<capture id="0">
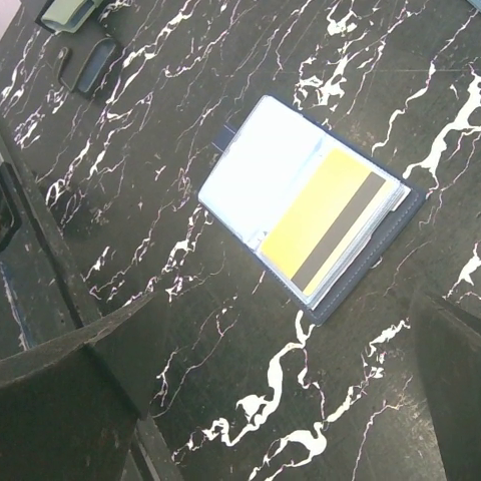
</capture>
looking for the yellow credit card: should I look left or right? right
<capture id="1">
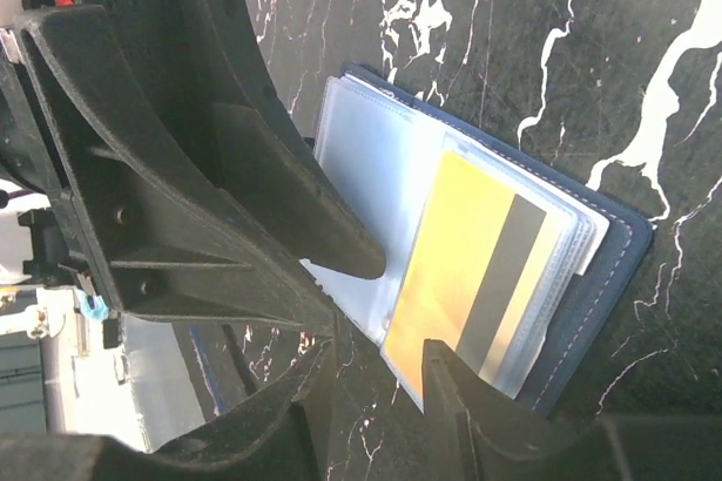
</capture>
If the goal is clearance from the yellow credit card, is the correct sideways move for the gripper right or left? left
